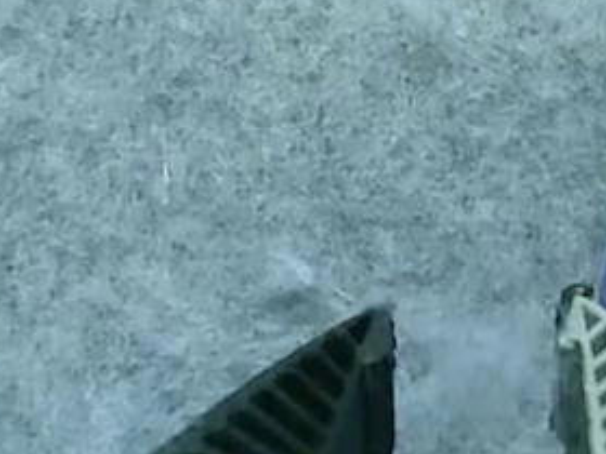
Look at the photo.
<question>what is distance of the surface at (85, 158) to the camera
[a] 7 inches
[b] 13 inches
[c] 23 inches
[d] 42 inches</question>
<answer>[a]</answer>
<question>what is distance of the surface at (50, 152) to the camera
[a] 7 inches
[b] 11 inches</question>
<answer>[a]</answer>
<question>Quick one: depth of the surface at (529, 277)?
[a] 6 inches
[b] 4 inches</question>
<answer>[a]</answer>
